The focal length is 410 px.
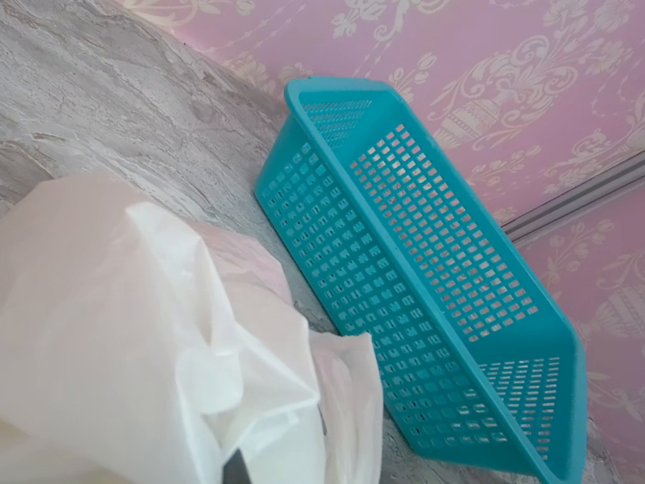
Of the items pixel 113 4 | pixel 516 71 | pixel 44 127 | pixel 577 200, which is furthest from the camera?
pixel 577 200

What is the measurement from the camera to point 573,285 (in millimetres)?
931

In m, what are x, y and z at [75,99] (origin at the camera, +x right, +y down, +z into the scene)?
(-0.207, -0.112, 0.308)

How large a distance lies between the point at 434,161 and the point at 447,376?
28.3 centimetres

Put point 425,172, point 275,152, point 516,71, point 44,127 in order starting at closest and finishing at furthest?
point 44,127 → point 275,152 → point 425,172 → point 516,71

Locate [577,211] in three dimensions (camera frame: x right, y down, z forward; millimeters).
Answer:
(472, -58, 950)

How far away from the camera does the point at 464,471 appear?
0.457 metres

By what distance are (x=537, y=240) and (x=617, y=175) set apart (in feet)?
0.561

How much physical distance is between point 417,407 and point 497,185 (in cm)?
59.6

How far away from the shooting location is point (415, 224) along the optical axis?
59.1 cm

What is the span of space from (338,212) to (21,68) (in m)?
0.282

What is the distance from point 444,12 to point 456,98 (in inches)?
5.66

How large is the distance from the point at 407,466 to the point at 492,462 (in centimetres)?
7.2

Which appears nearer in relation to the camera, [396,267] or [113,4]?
[396,267]

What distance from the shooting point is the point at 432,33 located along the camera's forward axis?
0.589m

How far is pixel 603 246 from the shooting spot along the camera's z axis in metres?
0.916

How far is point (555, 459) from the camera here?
373 mm

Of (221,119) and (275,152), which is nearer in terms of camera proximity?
(275,152)

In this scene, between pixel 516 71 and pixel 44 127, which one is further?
pixel 516 71

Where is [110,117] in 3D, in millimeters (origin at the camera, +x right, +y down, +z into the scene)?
(-184, -102, 328)

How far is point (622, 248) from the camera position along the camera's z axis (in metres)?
0.894

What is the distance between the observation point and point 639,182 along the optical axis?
898mm

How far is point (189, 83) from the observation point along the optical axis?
0.439 metres
